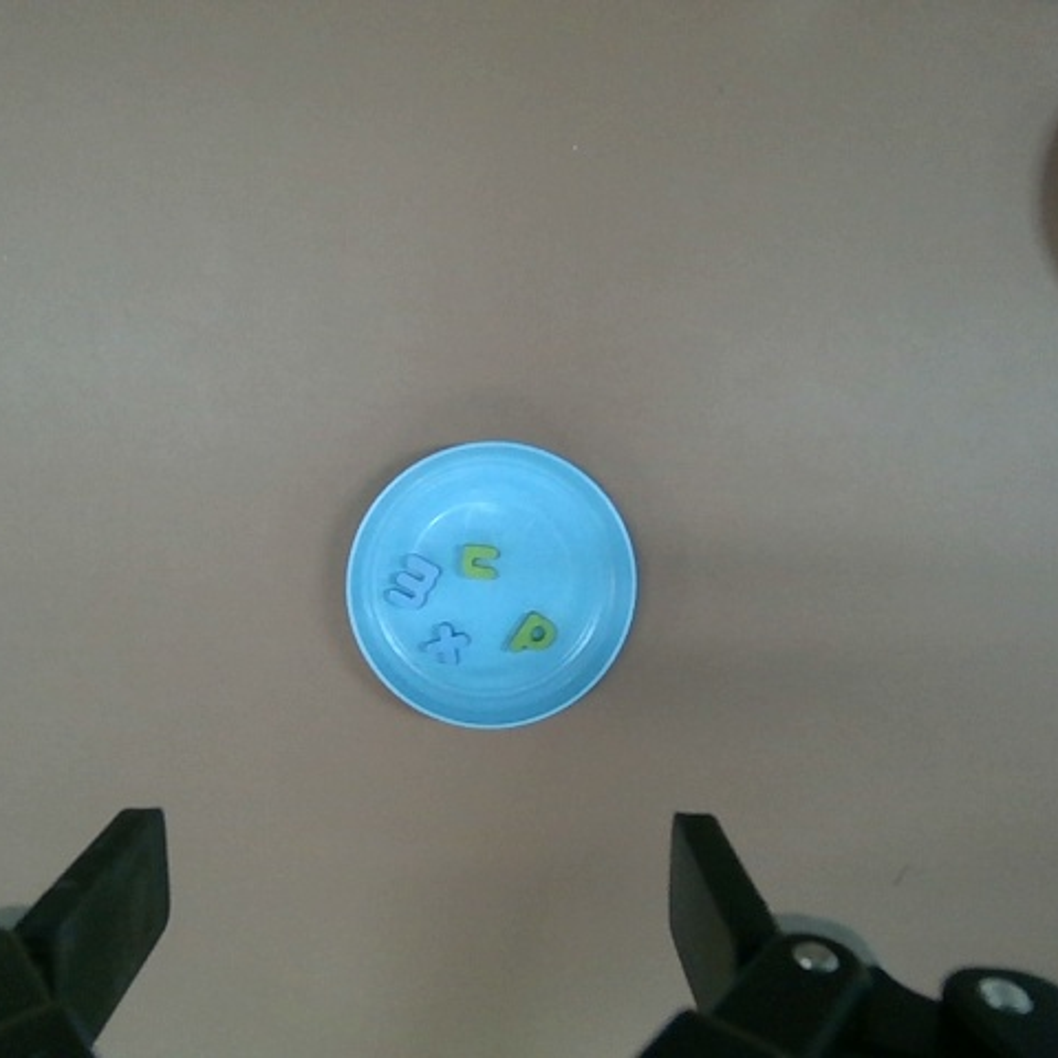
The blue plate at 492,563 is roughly 20 centimetres across.
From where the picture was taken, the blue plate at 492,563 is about 61 centimetres away.
